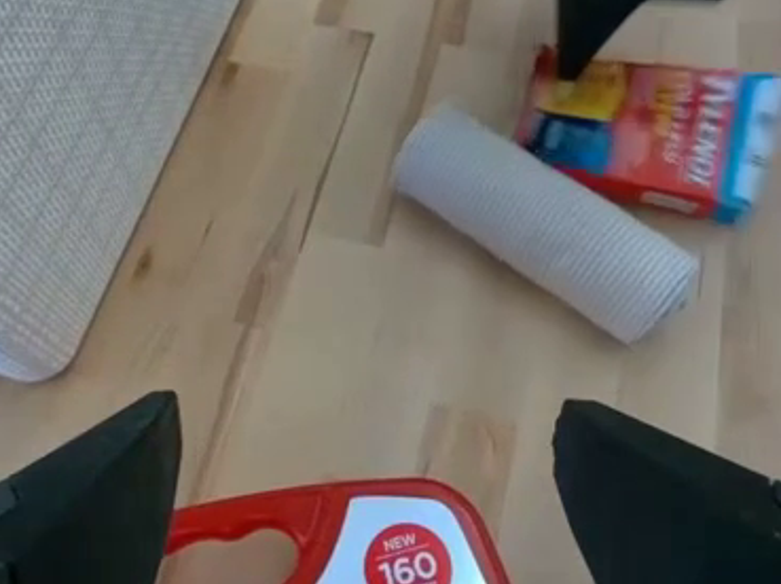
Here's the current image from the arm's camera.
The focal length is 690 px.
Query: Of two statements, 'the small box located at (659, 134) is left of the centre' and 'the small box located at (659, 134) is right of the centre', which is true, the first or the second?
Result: The second.
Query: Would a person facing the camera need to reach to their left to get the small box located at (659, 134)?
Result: Yes.
